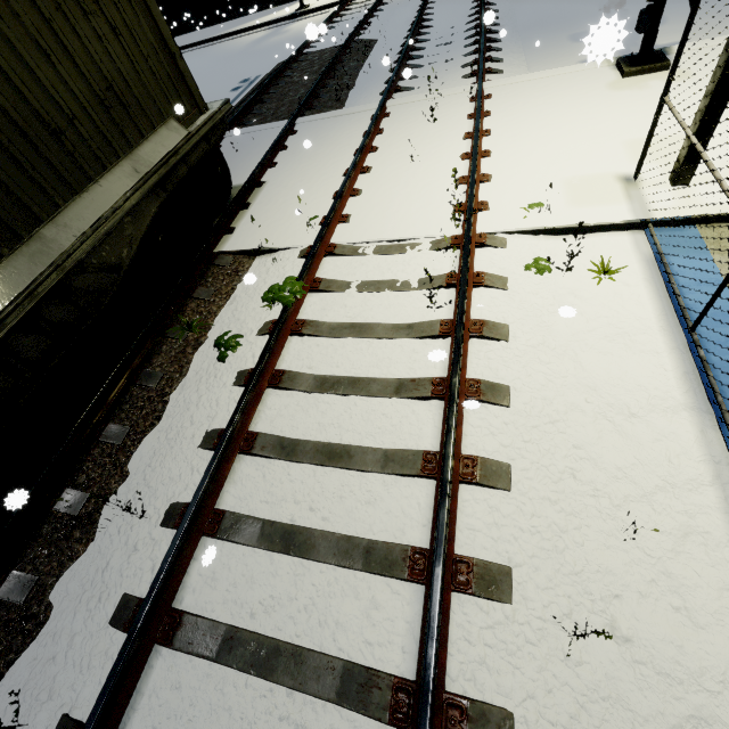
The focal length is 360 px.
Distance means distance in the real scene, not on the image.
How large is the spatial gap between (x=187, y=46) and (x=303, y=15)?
298 inches

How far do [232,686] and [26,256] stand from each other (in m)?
4.24

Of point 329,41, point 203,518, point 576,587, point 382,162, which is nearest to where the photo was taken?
point 576,587

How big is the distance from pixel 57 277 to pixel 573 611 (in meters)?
5.40

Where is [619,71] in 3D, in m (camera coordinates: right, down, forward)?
(4.68, -5.39, 6.70)

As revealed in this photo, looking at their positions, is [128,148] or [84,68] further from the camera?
[128,148]

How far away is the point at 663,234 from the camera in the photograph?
4.23m

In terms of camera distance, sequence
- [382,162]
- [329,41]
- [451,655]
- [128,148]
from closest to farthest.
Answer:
[451,655], [128,148], [382,162], [329,41]

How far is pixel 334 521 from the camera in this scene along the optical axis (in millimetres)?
3045

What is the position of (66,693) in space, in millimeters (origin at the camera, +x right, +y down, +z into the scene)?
(-2230, 2460, 2729)

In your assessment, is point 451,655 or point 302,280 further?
point 302,280

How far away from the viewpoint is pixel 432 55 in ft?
33.1

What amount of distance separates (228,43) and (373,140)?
19710mm

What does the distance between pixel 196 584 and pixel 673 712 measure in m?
3.25

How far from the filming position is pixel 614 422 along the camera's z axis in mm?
3100

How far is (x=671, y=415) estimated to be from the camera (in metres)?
3.03

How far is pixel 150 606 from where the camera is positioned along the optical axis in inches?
107

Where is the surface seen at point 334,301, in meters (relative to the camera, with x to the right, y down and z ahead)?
(-0.39, -0.82, 4.71)

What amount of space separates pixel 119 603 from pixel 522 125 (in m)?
8.41

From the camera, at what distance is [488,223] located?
4.88 meters

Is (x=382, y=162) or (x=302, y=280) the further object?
(x=382, y=162)

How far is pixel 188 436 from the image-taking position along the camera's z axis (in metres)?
3.91

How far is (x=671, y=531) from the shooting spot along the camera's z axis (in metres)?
2.56
